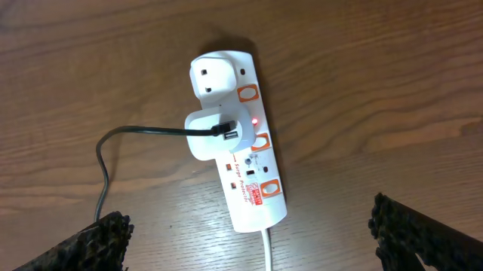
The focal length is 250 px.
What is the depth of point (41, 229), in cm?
34.9
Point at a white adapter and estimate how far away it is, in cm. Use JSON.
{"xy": [222, 71], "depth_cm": 25.5}
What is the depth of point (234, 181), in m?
0.279
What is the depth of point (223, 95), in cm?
26.0
